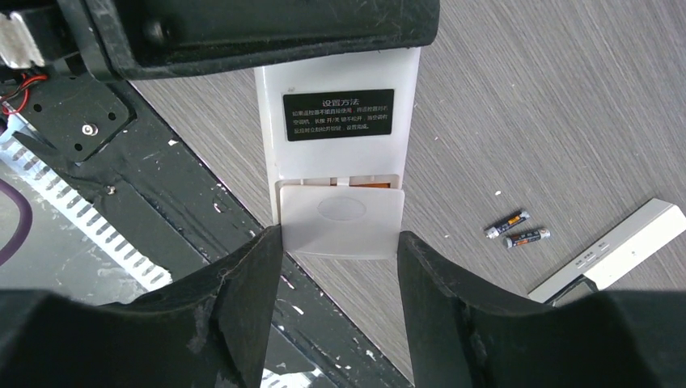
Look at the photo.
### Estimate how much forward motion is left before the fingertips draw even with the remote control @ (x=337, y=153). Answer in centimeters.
0.9 cm

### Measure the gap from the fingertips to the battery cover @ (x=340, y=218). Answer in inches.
0.4 in

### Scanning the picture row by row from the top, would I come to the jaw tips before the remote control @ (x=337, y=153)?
no

